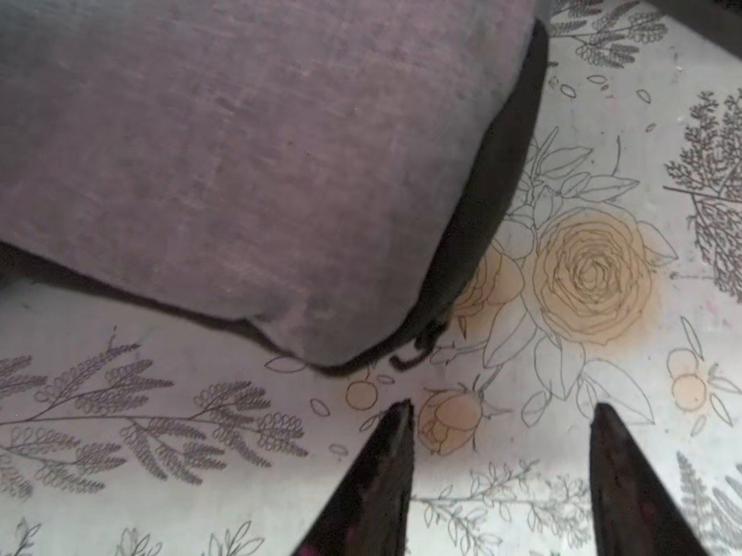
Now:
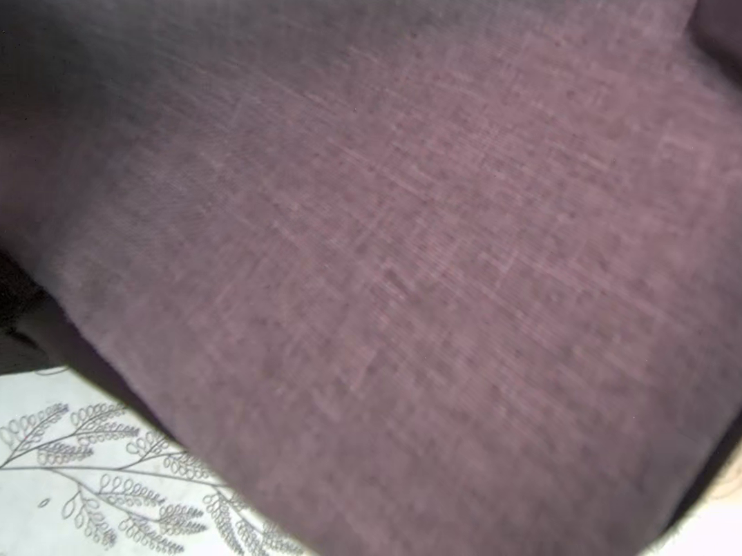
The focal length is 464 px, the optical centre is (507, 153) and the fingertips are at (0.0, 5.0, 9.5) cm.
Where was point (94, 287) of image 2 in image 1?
out of view
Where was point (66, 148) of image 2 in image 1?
out of view
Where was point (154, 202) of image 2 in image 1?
[12, 106]
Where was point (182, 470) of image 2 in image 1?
[94, 409]
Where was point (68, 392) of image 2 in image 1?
out of view
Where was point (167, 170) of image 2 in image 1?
[19, 77]
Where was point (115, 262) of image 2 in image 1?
out of view
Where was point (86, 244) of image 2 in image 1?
out of view
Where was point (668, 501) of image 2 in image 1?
[433, 190]
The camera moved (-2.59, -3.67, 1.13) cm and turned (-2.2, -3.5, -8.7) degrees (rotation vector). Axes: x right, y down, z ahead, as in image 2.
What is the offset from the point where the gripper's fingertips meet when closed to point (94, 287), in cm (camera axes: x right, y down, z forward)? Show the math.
Same point in image 1: out of view, so can't triangulate
Estimated depth ≈ 8.2 cm
Right of the camera ≈ -7.3 cm
Down from the camera ≈ 2.2 cm
Offset = (right, down, depth) - fingertips = (-7.3, 2.2, 8.2) - (0.0, 5.0, 9.5) = (-7.3, -2.8, -1.3) cm
Would closing now pinch that exact spot? no
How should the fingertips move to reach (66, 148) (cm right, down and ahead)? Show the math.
Same point in image 1: out of view, so can't triangulate
Estimated depth ≈ 8.6 cm
Right of the camera = (x - centre x) · depth / focal length = (66 - 507) · 8.6 / 464 = -8.2 cm
Down from the camera = (y - centre y) · depth / focal length = (148 - 153) · 8.6 / 464 = -0.1 cm
Offset = (right, down, depth) - fingertips = (-8.2, -0.1, 8.6) - (0.0, 5.0, 9.5) = (-8.2, -5.1, -0.9) cm
Would closing now pinch that exact spot? no
